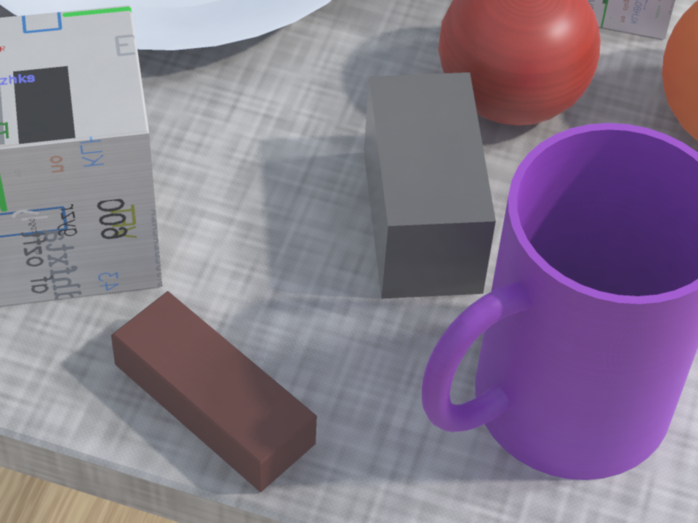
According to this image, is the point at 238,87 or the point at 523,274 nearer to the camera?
the point at 523,274

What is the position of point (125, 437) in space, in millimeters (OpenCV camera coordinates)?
(-84, 66, 635)

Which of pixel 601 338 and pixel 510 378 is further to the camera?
pixel 510 378

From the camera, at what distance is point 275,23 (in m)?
0.734

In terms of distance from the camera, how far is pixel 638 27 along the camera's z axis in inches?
30.21

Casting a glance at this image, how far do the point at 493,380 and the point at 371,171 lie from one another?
0.383ft

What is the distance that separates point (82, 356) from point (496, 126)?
0.208 metres

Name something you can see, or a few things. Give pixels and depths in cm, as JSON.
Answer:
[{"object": "block", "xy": [214, 390], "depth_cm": 62.3}]

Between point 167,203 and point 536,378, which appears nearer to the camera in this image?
point 536,378

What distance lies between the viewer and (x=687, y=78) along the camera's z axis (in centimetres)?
69.4

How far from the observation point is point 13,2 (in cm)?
73.7

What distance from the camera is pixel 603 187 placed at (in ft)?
1.998

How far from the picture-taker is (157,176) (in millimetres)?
711

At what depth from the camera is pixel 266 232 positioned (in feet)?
2.281

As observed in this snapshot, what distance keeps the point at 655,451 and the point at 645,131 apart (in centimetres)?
13.0

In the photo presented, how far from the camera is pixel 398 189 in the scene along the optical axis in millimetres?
650

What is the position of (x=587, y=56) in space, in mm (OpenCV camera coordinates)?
(98, -85, 700)

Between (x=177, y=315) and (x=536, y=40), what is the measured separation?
18.5 centimetres
